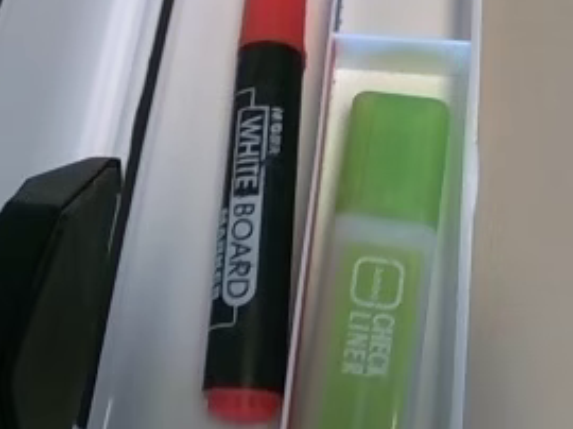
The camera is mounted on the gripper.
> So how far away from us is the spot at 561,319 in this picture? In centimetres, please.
19.4
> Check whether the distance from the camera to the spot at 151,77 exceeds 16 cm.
Yes
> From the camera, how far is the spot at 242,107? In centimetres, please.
20.9
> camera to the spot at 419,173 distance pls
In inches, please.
8.0
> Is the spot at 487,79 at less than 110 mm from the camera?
No
